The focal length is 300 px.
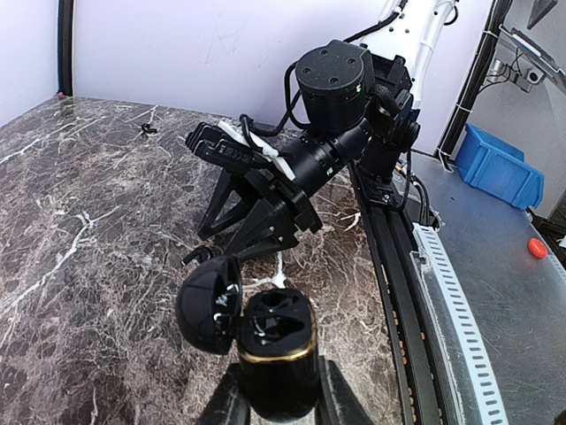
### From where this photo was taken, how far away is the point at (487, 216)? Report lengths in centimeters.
approximately 51.5cm

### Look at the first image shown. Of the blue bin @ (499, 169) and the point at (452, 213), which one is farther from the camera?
the blue bin @ (499, 169)

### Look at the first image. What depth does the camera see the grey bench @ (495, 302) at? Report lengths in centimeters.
approximately 32.1cm

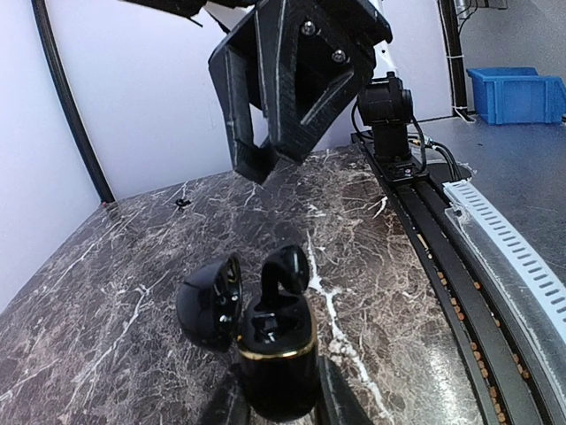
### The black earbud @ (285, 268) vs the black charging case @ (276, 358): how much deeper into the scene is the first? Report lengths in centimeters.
approximately 3.0cm

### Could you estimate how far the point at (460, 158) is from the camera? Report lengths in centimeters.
approximately 45.0cm

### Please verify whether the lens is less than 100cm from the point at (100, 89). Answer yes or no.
yes

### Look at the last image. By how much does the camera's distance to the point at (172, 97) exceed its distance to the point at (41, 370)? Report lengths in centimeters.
approximately 43.0cm

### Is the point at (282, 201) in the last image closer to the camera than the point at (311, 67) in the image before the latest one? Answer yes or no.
no

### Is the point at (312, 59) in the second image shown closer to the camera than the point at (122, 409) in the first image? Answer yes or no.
yes

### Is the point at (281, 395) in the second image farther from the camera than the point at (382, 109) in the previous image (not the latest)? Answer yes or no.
no

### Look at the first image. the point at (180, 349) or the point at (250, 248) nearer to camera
the point at (180, 349)

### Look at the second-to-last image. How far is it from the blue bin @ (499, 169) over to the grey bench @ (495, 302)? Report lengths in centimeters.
approximately 40.6cm

